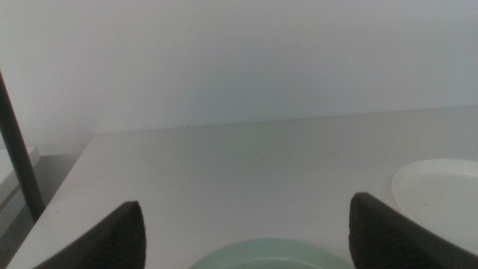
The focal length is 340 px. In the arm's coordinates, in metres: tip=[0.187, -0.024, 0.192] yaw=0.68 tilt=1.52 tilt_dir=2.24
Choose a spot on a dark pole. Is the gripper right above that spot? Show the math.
Dark pole: pixel (18, 149)
Where the gripper would land: below the image
Error right in the image: about -0.253 m
Error up in the image: about 0.252 m
Image right, in the arm's axes = (cos(yaw), sin(yaw)) = (cos(0.68), sin(0.68)) = (0.778, 0.629)
Image up, in the arm's axes = (-sin(yaw), cos(yaw)) = (-0.629, 0.778)
Move = error right * image right + error up * image up = -0.253 * (0.778, 0.629) + 0.252 * (-0.629, 0.778) = (-0.355, 0.037) m
Target = tip + move = (0.187, -0.024) + (-0.355, 0.037) = (-0.168, 0.013) m
Distance to move = sqrt((-0.355)^2 + 0.037^2) = 0.357 m
Lined up (within 0.02 m)? 0.357 >= 0.02, so no
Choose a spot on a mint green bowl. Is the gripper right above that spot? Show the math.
Mint green bowl: pixel (272, 256)
Where the gripper would land: below the image
Error right in the image: about 0.032 m
Error up in the image: about 0.168 m
Image right, in the arm's axes = (cos(yaw), sin(yaw)) = (cos(0.68), sin(0.68)) = (0.778, 0.629)
Image up, in the arm's axes = (-sin(yaw), cos(yaw)) = (-0.629, 0.778)
Move = error right * image right + error up * image up = 0.032 * (0.778, 0.629) + 0.168 * (-0.629, 0.778) = (-0.081, 0.151) m
Target = tip + move = (0.187, -0.024) + (-0.081, 0.151) = (0.106, 0.127) m
Distance to move = sqrt((-0.081)^2 + 0.151^2) = 0.171 m
Lined up (within 0.02 m)? 0.171 >= 0.02, so no
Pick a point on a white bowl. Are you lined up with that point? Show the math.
White bowl: pixel (441, 190)
Where the gripper would land: below the image
Error right in the image: about 0.259 m
Error up in the image: about 0.274 m
Image right, in the arm's axes = (cos(yaw), sin(yaw)) = (cos(0.68), sin(0.68)) = (0.778, 0.629)
Image up, in the arm's axes = (-sin(yaw), cos(yaw)) = (-0.629, 0.778)
Move = error right * image right + error up * image up = 0.259 * (0.778, 0.629) + 0.274 * (-0.629, 0.778) = (0.029, 0.376) m
Target = tip + move = (0.187, -0.024) + (0.029, 0.376) = (0.216, 0.352) m
Distance to move = sqrt(0.029^2 + 0.376^2) = 0.377 m
Lined up (within 0.02 m)? 0.377 >= 0.02, so no
